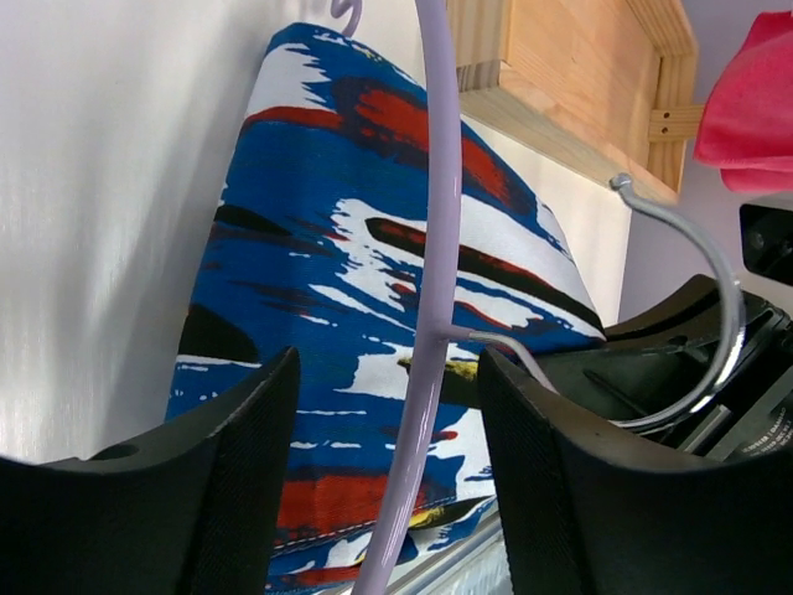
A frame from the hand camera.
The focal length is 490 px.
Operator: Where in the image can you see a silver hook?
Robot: column 731, row 306
